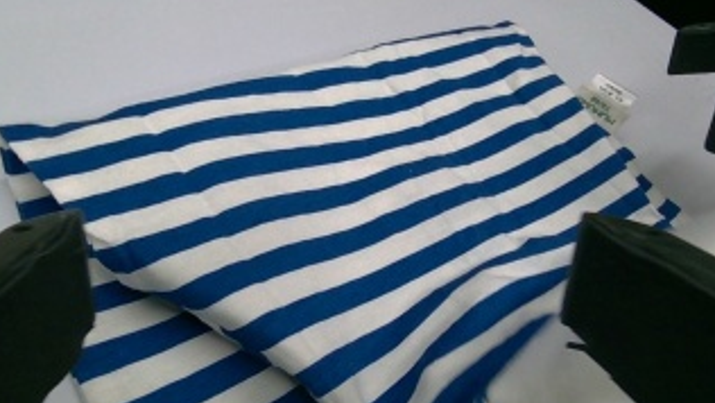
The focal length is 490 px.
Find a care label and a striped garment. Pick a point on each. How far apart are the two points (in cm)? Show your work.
Care label: pixel (607, 98), depth ≈ 27.9 cm
Striped garment: pixel (333, 204), depth ≈ 18.3 cm
Gap across the image ≈ 17.7 cm
Depth gap = 27.9 − 18.3 = 9.6 cm
Total distance = √(gap across the image² + depth gap²) = √(17.7² + 9.6²) = 20.1 cm
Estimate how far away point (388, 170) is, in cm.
20.4
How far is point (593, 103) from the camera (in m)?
0.282
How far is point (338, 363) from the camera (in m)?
0.147
